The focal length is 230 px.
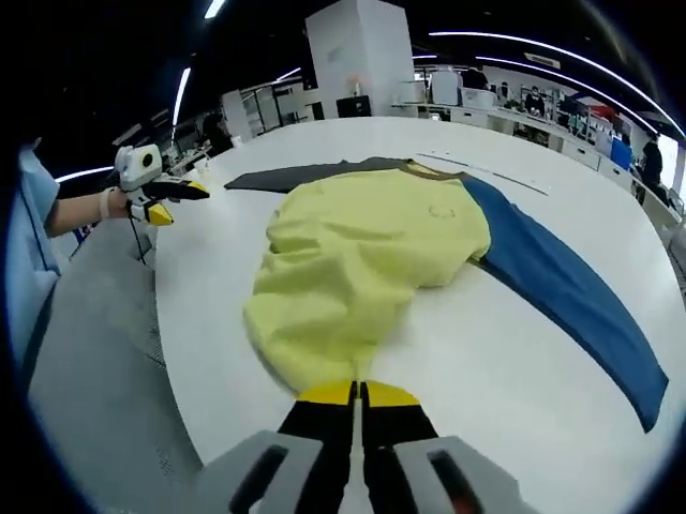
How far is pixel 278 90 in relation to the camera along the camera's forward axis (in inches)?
155.50

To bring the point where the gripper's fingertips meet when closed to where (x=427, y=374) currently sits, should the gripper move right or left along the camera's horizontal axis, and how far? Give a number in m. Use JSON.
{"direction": "right", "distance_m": 0.036}

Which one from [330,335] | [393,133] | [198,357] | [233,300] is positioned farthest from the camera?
[393,133]

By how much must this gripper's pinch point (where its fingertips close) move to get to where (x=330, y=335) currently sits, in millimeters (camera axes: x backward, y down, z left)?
(-11, -15, 26)

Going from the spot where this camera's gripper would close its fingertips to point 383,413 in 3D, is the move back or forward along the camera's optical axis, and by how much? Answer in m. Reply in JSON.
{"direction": "back", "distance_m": 0.054}

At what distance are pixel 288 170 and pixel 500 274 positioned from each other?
1.596 ft

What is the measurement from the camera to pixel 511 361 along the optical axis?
0.403 feet

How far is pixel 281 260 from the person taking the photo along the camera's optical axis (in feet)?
0.69

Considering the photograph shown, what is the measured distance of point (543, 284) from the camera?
0.16 m

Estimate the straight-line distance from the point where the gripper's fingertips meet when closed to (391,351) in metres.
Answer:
0.03

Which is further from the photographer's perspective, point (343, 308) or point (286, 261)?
point (286, 261)

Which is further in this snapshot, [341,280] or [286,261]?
[286,261]

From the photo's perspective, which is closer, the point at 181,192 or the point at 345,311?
the point at 345,311

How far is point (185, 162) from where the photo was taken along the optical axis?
10.933 ft

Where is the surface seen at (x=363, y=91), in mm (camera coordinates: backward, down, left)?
(-2060, -2169, -115)

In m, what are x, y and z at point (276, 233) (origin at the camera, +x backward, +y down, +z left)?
(-0.236, -0.043, 0.086)

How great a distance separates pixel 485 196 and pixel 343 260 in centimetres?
23.4

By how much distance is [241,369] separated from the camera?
0.492ft

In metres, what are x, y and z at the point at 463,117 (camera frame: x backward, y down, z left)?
(-1.622, -1.513, -1.062)

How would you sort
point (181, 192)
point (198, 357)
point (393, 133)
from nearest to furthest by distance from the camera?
point (198, 357), point (181, 192), point (393, 133)

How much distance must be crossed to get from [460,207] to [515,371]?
0.675 ft

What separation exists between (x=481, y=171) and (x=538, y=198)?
12.5cm

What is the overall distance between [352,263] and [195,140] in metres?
6.26

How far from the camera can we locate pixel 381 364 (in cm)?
14.3

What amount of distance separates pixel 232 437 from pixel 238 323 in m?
0.10

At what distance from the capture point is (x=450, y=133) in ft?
2.00

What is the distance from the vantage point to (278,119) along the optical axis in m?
4.50
